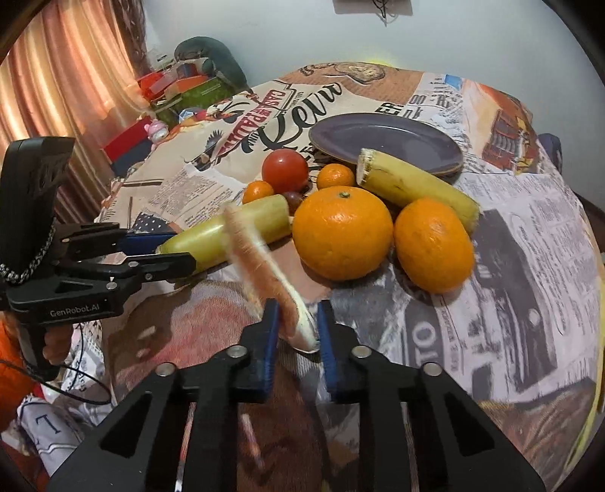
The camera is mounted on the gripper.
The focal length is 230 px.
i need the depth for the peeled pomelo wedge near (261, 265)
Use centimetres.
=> 13.1 centimeters
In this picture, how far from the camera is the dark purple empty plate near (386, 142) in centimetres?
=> 26.2 centimeters
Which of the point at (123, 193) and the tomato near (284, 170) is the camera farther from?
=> The point at (123, 193)
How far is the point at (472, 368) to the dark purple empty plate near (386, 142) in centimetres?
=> 26.7 centimeters
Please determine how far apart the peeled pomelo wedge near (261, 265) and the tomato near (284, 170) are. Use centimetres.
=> 11.4 centimeters
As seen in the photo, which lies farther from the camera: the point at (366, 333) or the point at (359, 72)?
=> The point at (359, 72)
